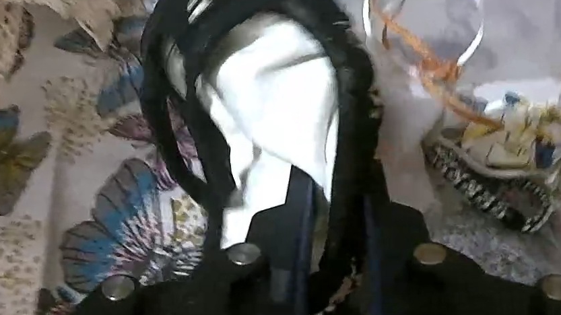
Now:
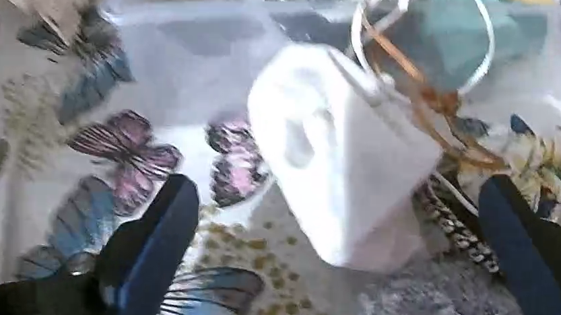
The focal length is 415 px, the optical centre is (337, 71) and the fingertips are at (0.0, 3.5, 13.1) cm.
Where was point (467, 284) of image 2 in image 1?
[478, 231]
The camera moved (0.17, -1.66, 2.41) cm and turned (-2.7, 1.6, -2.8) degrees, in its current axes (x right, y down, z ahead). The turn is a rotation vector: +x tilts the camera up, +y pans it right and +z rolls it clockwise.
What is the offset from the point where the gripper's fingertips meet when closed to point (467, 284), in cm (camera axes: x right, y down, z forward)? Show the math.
Match in image 1: (478, 231)
Lens distortion: too large to triangulate
Estimated depth ≈ 12.5 cm
Right of the camera ≈ 4.5 cm
Down from the camera ≈ 7.4 cm
From the fingertips = (right, down, depth) - fingertips = (4.5, 7.4, 12.5) - (0.0, 3.5, 13.1) = (4.5, 3.9, -0.6) cm
Would closing now pinch that exact spot? no
